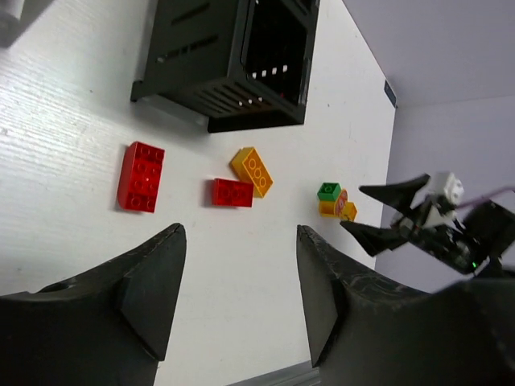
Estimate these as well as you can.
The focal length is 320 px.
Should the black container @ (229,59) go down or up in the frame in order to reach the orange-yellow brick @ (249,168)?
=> Down
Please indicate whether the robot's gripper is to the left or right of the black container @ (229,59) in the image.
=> Right
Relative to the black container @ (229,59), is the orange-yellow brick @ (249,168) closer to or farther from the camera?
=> Farther
